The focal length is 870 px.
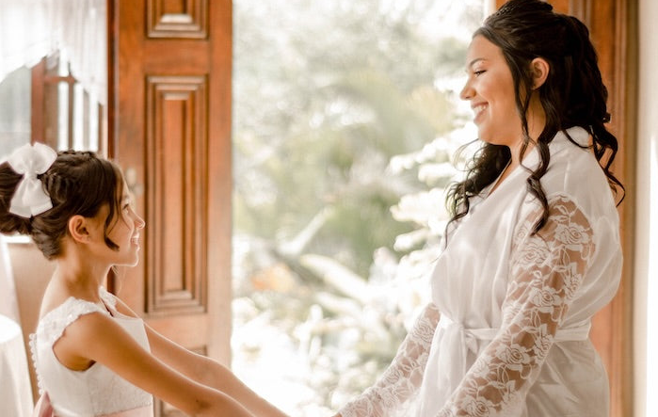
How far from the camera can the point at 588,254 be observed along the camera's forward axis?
1535 mm

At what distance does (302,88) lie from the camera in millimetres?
7624

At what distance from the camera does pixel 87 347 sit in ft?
5.24

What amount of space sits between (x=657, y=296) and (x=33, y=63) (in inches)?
106

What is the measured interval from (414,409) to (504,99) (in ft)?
2.44

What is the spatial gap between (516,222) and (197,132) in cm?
206

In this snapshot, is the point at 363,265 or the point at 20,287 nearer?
the point at 20,287

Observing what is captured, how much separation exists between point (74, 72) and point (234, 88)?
381cm

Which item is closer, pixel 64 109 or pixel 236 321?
pixel 64 109

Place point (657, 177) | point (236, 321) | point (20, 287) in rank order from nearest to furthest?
1. point (657, 177)
2. point (20, 287)
3. point (236, 321)

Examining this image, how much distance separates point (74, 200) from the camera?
5.48ft

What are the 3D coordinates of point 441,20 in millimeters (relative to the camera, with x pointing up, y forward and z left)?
(1625, 7528, -967)

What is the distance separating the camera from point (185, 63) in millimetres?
3419

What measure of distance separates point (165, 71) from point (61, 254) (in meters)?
1.79

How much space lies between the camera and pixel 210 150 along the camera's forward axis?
3.46 m

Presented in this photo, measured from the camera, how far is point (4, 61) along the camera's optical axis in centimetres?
363

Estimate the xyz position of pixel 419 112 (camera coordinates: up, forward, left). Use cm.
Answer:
(82, 745, -77)

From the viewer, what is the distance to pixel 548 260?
1516mm

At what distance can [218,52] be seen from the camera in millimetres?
3468

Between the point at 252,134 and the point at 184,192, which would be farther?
the point at 252,134

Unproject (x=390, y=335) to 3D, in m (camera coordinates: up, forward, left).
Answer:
(-0.96, 6.52, -0.46)

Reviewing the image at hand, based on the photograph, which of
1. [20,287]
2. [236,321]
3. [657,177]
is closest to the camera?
[657,177]

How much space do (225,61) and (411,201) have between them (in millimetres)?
2189
